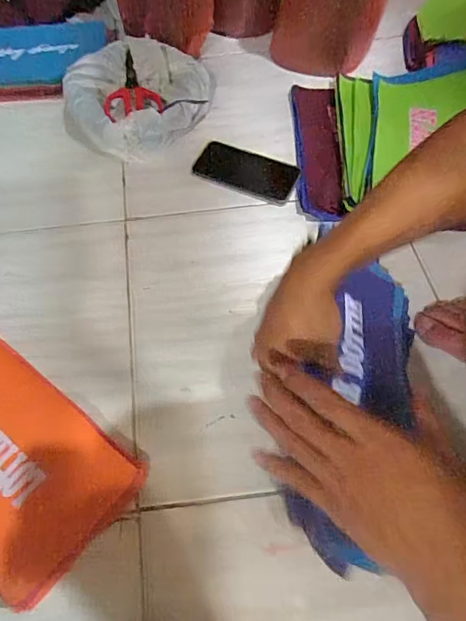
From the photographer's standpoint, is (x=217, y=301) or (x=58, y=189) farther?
(x=58, y=189)

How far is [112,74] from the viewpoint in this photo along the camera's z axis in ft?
2.385

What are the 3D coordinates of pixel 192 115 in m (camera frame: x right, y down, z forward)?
(-0.072, -0.335, 0.743)

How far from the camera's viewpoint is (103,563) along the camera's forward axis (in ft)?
1.395

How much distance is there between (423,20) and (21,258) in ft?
3.116

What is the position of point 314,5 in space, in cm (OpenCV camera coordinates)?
(15.7, -60.4, 87.6)

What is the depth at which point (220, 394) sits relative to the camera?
516 millimetres

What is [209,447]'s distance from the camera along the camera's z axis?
0.487 meters

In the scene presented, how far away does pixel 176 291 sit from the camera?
23.10 inches

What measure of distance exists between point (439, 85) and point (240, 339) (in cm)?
58.8

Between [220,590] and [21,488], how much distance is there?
221mm

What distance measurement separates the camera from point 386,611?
0.427 metres

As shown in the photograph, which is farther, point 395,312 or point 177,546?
point 395,312

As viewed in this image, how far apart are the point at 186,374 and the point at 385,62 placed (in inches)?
31.00

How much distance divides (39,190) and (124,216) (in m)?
0.146

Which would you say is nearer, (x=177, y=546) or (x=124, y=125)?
(x=177, y=546)

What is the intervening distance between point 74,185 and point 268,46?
54.4cm

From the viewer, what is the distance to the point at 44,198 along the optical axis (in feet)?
2.136

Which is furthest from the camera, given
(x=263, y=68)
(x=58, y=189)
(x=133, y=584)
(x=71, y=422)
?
(x=263, y=68)

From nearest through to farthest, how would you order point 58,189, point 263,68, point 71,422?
point 71,422 → point 58,189 → point 263,68

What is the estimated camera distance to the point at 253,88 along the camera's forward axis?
0.819 metres

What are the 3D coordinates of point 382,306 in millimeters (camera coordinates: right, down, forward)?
(178, -6, 557)

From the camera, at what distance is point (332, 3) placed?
34.78 inches
